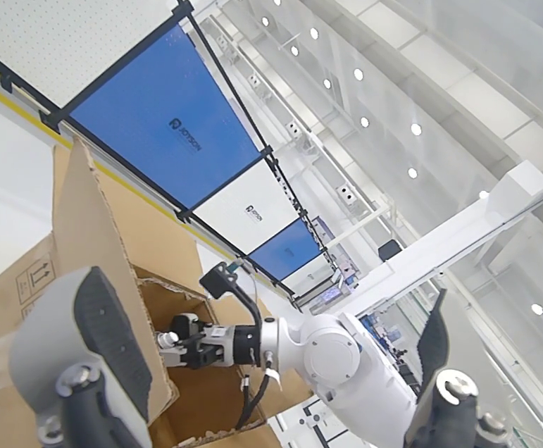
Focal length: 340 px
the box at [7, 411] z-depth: 0.27 m.
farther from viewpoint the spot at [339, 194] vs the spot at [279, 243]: The spot at [339, 194].
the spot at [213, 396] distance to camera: 0.53 m.
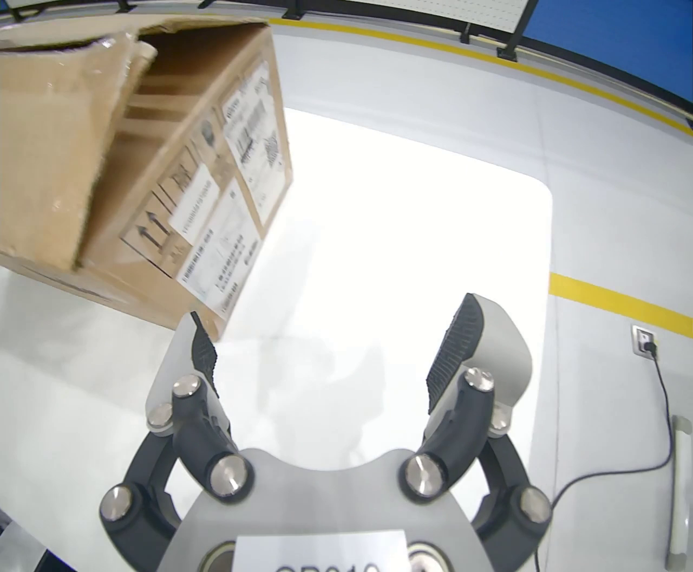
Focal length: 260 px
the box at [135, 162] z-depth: 0.14 m.
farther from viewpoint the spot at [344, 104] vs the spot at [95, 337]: The spot at [344, 104].
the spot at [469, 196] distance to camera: 0.33 m.
